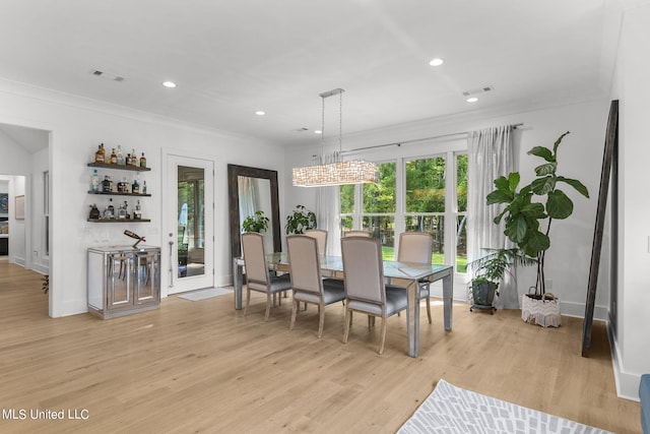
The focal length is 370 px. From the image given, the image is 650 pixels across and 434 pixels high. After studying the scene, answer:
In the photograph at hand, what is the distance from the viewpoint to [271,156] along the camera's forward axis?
737cm

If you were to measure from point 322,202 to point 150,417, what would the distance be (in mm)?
5022

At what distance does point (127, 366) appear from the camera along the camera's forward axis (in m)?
3.04

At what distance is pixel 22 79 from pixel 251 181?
3607mm

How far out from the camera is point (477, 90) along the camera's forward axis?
14.2 ft

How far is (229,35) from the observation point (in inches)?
118

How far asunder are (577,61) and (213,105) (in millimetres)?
4147

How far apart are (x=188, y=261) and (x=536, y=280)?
5159 mm

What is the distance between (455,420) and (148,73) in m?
4.12

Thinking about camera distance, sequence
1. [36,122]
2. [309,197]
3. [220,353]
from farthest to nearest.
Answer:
[309,197] > [36,122] > [220,353]

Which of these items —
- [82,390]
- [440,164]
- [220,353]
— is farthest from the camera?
[440,164]

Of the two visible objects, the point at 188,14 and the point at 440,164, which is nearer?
the point at 188,14

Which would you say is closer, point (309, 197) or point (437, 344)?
point (437, 344)

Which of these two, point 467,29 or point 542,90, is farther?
point 542,90

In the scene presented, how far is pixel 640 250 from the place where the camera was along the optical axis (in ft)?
8.28

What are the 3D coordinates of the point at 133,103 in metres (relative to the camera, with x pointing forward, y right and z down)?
(4.81, -2.52, -1.50)

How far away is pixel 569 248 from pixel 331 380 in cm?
359

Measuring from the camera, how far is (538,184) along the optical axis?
4.07 m

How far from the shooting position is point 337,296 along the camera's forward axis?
398cm

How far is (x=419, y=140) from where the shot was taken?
5793mm

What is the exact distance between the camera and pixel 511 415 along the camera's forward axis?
2.31 m

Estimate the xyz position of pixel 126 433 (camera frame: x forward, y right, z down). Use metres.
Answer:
(2.10, -1.14, 1.24)

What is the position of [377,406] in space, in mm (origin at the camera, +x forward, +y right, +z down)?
(2426, 347, 1254)
